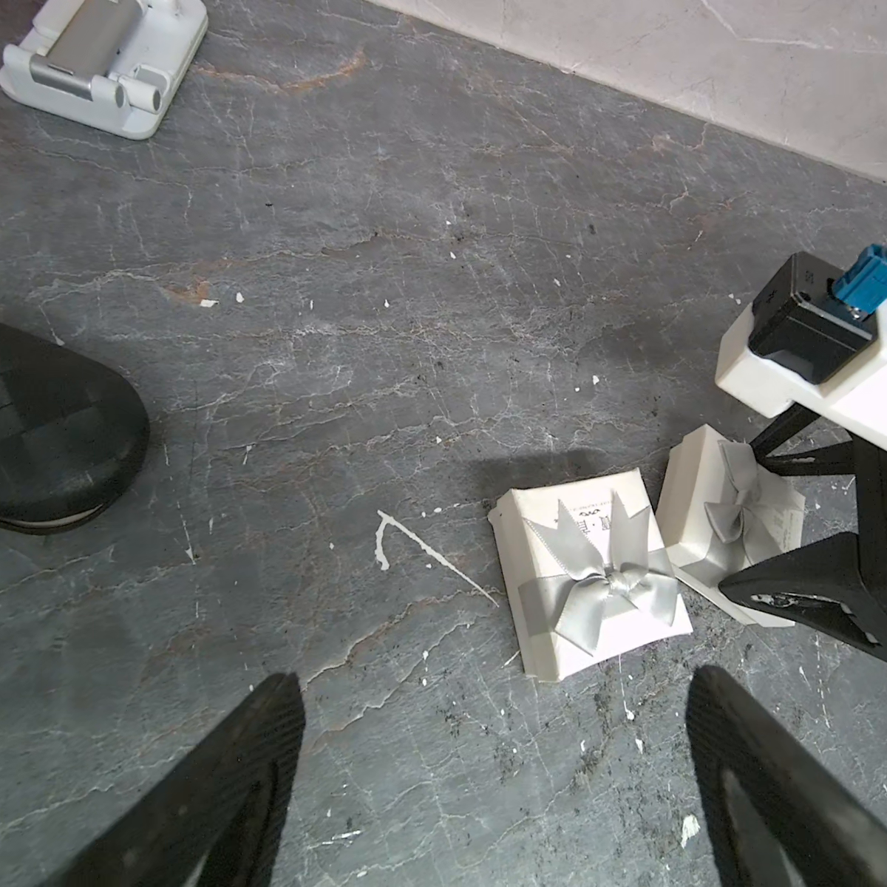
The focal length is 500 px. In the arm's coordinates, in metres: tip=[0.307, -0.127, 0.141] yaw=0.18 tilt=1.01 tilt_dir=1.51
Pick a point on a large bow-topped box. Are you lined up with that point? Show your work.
Large bow-topped box: at (588, 574)
Going straight down, the gripper lands at: (383, 708)
Offset right in the picture ≈ 0.076 m
Offset up in the picture ≈ 0.047 m
Picture right, in the arm's axes = (cos(yaw), sin(yaw)) = (cos(0.18), sin(0.18)) = (0.984, 0.179)
Picture up, in the arm's axes = (-sin(yaw), cos(yaw)) = (-0.179, 0.984)
Move = offset right · picture right + offset up · picture up = 0.076 · (0.984, 0.179) + 0.047 · (-0.179, 0.984) = (0.066, 0.060) m
Target = tip + move = (0.307, -0.127) + (0.066, 0.060) = (0.373, -0.067) m
Length of the move = √(0.066² + 0.060²) = 0.089 m
Lined up (within 0.02 m)? 0.089 ≥ 0.02, so no
